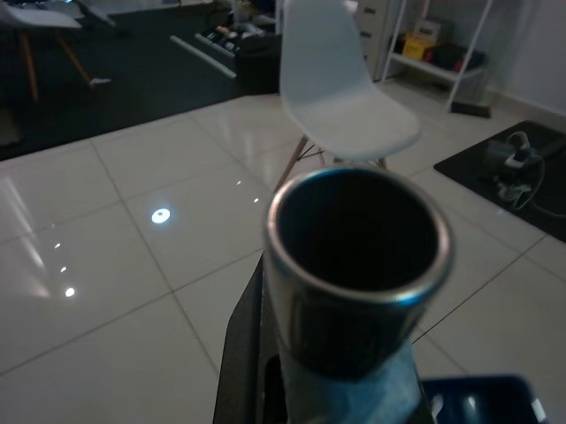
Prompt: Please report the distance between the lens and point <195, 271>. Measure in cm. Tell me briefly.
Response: Depth: 98.9 cm.

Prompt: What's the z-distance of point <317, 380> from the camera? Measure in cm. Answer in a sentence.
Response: I'd say 6.4 cm.

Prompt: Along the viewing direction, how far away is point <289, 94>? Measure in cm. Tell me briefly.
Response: Approximately 102.0 cm.

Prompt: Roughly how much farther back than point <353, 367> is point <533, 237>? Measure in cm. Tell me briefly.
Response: Something like 107.0 cm.

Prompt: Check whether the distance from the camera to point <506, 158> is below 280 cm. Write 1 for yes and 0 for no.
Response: 1

